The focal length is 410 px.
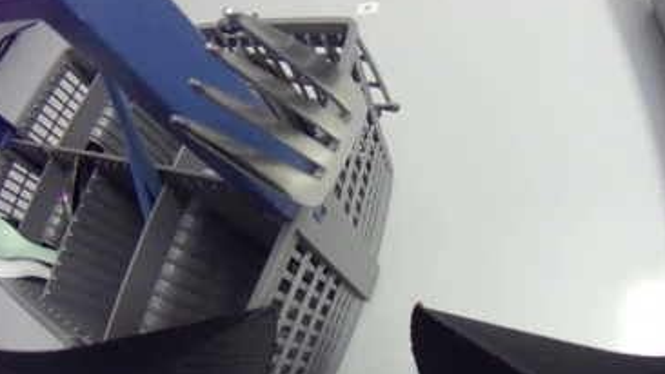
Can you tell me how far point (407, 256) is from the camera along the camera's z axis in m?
0.223

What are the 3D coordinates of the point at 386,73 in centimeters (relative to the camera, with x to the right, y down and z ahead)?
(3.8, -8.2, 28.7)

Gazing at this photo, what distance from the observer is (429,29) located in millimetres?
296

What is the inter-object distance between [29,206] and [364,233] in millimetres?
179

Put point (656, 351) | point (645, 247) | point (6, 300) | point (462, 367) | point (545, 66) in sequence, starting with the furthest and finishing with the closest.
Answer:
1. point (6, 300)
2. point (545, 66)
3. point (645, 247)
4. point (656, 351)
5. point (462, 367)

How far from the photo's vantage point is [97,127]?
20.9 centimetres

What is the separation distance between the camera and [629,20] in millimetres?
250

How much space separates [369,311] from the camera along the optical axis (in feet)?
0.705

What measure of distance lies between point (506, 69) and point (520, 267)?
139 millimetres

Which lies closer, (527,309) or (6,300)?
(527,309)

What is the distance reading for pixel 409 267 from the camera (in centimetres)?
22.0

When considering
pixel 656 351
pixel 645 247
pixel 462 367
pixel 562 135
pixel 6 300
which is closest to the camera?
pixel 462 367

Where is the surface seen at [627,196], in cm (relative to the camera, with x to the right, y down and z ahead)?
(17.2, 0.4, 19.7)

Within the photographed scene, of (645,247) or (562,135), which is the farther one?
(562,135)

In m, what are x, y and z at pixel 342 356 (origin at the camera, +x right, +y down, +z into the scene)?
(0.005, 0.090, 0.207)

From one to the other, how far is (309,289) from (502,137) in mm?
158

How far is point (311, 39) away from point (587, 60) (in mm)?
211

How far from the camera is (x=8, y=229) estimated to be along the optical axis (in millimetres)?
158

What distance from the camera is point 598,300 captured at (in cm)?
17.9

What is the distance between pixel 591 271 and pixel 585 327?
0.031m

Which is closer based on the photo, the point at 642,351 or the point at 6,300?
the point at 642,351

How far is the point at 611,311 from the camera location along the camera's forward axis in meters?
0.174

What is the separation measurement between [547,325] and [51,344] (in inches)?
14.34
